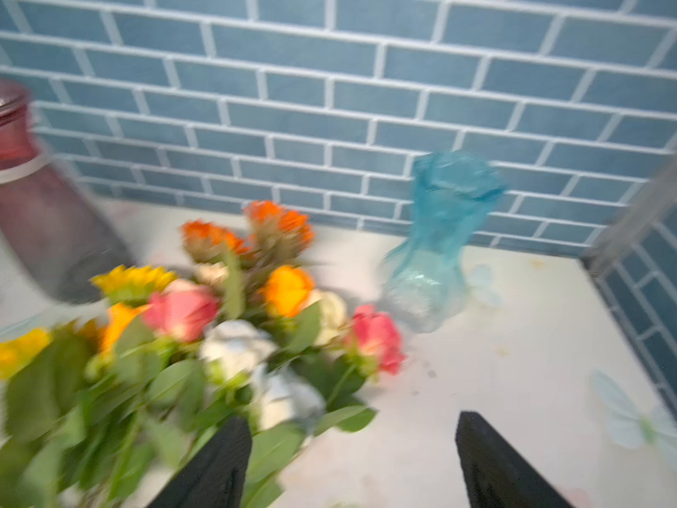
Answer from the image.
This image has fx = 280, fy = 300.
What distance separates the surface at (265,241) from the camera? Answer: About 36cm from the camera.
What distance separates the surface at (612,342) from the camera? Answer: About 38cm from the camera.
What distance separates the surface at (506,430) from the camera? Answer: About 30cm from the camera.
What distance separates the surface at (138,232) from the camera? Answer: About 48cm from the camera.
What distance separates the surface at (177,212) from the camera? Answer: About 52cm from the camera.
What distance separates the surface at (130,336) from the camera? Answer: About 28cm from the camera.
